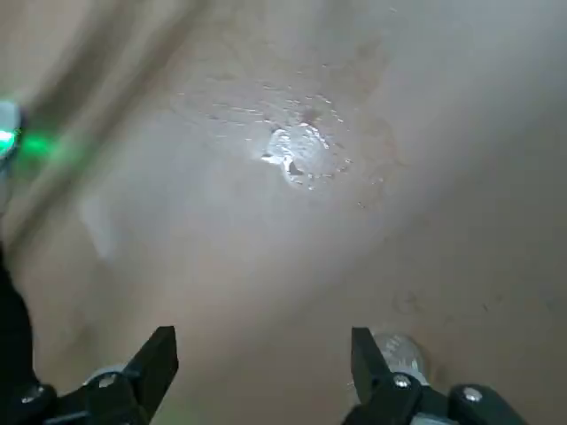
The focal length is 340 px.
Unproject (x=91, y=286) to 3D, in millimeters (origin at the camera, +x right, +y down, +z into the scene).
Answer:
(-425, 160, 750)

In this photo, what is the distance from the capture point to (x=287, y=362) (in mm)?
519

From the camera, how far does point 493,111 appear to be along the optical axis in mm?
423

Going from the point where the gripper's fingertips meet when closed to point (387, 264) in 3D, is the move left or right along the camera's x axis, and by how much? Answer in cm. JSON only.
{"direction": "right", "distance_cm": 14.8}

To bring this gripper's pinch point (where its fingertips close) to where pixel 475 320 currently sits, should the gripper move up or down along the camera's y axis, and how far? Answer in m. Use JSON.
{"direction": "down", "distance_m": 0.074}

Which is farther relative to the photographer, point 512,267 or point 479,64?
point 479,64

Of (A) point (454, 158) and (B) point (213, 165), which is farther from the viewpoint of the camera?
(B) point (213, 165)

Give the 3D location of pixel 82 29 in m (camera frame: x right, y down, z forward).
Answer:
(-0.512, -0.468, 0.863)

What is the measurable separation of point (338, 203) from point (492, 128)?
0.708 feet

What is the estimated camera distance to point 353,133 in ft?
1.660

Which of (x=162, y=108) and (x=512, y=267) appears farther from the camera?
(x=162, y=108)

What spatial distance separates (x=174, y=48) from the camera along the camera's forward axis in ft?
2.300

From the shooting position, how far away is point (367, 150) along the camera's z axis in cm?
49.3

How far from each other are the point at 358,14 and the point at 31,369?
39.91 inches

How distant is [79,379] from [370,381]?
848mm

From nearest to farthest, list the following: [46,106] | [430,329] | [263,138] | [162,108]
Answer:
[430,329] → [263,138] → [162,108] → [46,106]

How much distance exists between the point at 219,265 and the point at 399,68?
41.8cm

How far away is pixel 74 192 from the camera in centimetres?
81.3

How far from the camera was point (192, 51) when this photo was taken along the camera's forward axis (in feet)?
2.216

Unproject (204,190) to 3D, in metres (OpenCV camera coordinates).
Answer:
(-0.147, -0.042, 0.627)

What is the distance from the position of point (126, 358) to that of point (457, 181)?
67.6 cm

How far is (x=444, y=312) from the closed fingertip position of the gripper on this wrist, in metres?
0.349

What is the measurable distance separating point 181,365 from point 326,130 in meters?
0.480

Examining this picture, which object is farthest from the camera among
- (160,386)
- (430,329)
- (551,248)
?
(430,329)

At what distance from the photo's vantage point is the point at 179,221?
64.7 cm

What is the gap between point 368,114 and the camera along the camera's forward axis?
19.57 inches

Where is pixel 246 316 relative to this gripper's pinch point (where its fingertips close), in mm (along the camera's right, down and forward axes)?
(-54, 113, 404)
